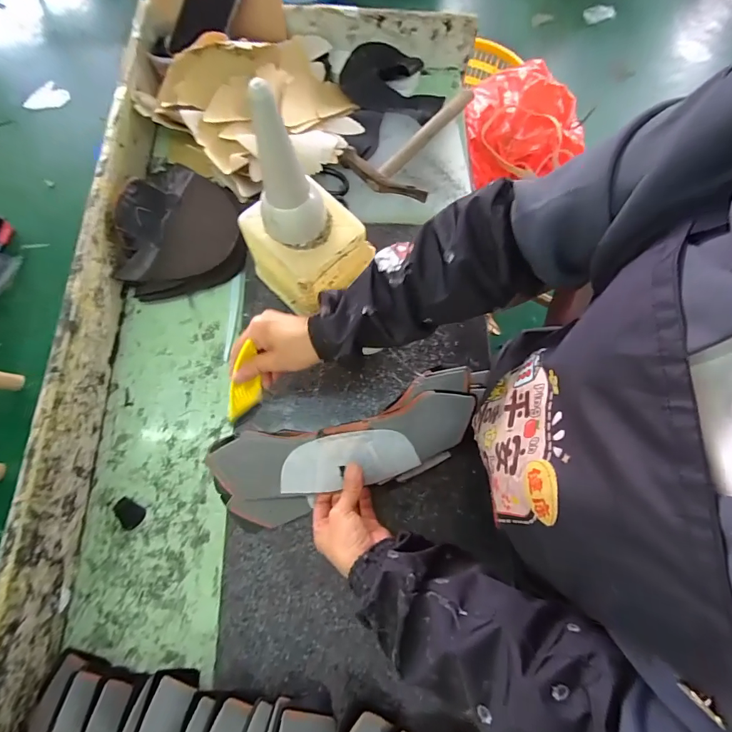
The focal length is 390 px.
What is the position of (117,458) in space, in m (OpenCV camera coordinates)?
(-0.323, 0.120, 0.510)

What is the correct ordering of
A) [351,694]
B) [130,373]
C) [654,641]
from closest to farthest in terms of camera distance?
[654,641], [351,694], [130,373]

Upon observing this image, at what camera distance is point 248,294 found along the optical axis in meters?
0.548

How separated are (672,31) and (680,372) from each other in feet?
8.928

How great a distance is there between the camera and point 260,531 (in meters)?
0.460

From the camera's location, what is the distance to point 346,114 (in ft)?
2.079

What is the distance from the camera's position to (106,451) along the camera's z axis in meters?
0.510

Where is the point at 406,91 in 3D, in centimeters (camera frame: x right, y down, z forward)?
(6.9, -47.5, 67.2)

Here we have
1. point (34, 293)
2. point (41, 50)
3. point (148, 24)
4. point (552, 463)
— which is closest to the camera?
point (552, 463)

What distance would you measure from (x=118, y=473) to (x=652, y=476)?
563 mm

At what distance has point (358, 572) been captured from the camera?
1.123ft

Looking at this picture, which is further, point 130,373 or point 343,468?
point 130,373

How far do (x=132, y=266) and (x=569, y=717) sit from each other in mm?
642

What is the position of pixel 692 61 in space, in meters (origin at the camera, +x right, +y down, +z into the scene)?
(1.570, -1.469, 1.867)

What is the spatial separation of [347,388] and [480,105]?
26.15 inches

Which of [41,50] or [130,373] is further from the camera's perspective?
[41,50]

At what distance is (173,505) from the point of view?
49.4cm

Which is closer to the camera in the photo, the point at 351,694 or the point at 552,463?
the point at 552,463

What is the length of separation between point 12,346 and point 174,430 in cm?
117.5

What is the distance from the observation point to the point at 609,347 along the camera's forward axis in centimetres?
22.1

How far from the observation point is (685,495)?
0.174 meters

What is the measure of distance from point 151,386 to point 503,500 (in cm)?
46.6

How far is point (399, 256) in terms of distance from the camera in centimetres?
39.0
